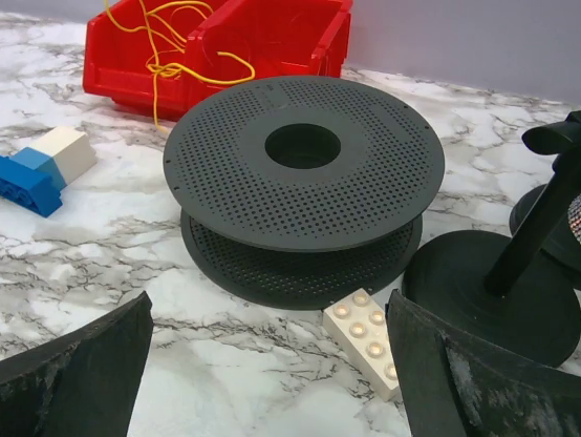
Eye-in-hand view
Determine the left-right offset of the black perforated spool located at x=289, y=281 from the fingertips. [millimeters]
10 millimeters right.
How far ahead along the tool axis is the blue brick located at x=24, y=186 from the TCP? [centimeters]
Approximately 16.9 centimeters.
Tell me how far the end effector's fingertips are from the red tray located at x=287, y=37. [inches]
Approximately 17.1 inches.
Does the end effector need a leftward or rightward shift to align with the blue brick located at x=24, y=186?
Left.
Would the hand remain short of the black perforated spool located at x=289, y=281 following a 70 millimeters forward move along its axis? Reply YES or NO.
YES.
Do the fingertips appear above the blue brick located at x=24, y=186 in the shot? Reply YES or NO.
NO.
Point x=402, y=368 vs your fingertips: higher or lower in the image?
Lower.
